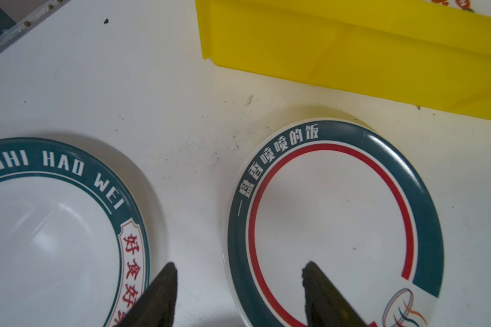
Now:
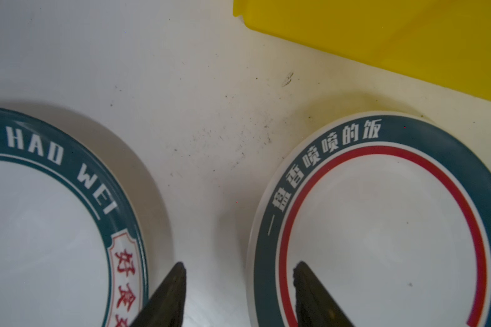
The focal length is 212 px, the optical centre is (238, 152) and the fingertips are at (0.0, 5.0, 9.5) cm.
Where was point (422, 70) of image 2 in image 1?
[350, 85]
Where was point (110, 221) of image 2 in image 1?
[119, 214]
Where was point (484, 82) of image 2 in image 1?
[396, 90]
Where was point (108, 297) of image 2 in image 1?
[119, 271]
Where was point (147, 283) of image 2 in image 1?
[148, 258]
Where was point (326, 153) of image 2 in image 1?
[279, 152]
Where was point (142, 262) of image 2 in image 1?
[144, 241]
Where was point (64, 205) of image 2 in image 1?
[83, 206]
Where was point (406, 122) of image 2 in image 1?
[337, 125]
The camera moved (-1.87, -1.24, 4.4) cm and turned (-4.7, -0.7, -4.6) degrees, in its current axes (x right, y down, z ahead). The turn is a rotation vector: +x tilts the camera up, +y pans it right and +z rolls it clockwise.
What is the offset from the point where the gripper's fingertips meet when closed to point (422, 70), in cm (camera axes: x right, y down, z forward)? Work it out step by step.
In image 1: (350, 85)
Lens distortion: small
Corrected for the turn = (350, 85) rotated by (4.7, 0.7, 4.6) degrees = (362, 75)
Shift in x = 362 − 422 = -60 px
Pixels from centre = 362 − 238 = 124 px
Depth = (focal length × move right − pixels from centre × move ahead) ÷ shift = (212 × (-1.87) − 124 × 4.4) ÷ (-60) = (-396.44 − 545.6) ÷ (-60) = -942.04 ÷ (-60) = 15.7 cm
Right of the camera ≈ 13.7 cm
Down from the camera ≈ -5.7 cm
From the fingertips = (right, down, depth) − fingertips = (13.7, -5.7, 15.7) − (0.0, 5.0, 9.5) = (13.7, -10.7, 6.2) cm
Would the fingertips close on that exact spot? no
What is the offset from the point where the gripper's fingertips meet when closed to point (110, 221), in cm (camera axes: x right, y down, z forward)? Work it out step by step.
In image 1: (119, 214)
Lens distortion: small
Corrected for the turn = (119, 214) rotated by (4.7, 0.7, 4.6) degrees = (121, 186)
Shift in y = 186 − 221 = -35 px
Pixels from centre = 186 − 152 = 34 px
Depth = (focal length × move down − pixels from centre × move ahead) ÷ shift = (212 × (-1.24) − 34 × 4.4) ÷ (-35) = (-262.88 − 149.6) ÷ (-35) = -412.48 ÷ (-35) = 11.8 cm
Right of the camera ≈ -7.2 cm
Down from the camera ≈ 3.6 cm
From the fingertips = (right, down, depth) − fingertips = (-7.2, 3.6, 11.8) − (0.0, 5.0, 9.5) = (-7.2, -1.4, 2.3) cm
Would the fingertips close on that exact spot? no
